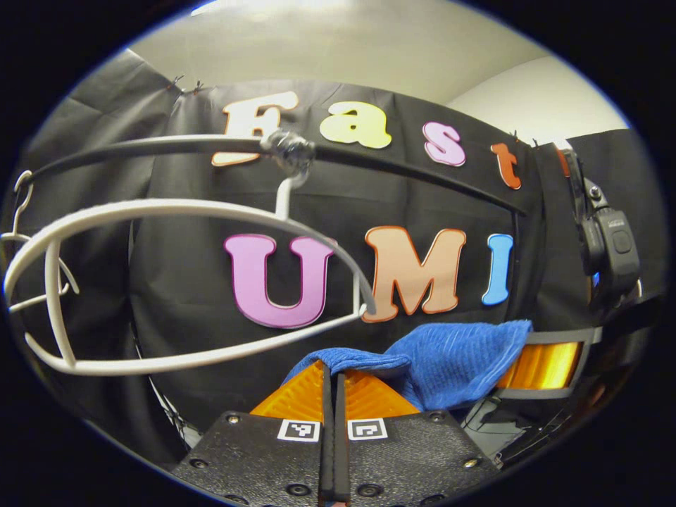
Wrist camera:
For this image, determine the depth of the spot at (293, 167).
169 millimeters

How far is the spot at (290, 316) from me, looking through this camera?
562 millimeters

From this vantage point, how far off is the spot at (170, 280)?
502 millimeters

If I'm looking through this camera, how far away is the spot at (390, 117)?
671 millimeters

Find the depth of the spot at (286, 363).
537 millimeters

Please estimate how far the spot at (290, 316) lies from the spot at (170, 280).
367 millimeters

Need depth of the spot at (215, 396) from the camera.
466 millimeters

